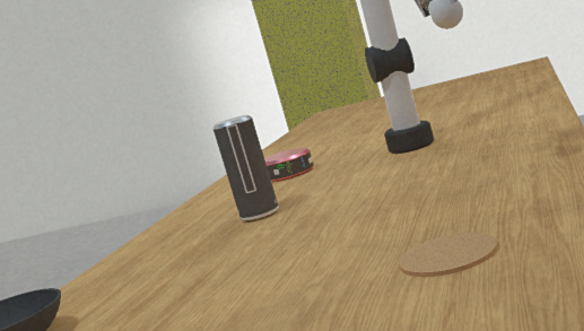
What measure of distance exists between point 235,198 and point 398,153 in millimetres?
294

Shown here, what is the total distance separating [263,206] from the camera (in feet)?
3.065

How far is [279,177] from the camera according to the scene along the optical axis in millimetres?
1157

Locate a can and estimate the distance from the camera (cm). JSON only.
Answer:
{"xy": [245, 168], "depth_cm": 92.4}

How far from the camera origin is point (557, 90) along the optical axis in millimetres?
1254

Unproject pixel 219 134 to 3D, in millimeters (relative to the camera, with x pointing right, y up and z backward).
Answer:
(-92, 39, -923)

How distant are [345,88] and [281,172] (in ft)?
4.140

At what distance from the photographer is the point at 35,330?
68.9cm

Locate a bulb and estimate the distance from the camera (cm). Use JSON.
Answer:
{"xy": [443, 10], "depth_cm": 75.4}

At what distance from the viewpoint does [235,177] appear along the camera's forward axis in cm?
93.0

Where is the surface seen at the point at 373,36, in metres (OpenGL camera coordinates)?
(0.124, 0.196, -1.081)

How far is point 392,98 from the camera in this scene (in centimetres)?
109.6

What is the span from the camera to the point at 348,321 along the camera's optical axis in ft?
1.771

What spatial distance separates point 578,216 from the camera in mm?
611
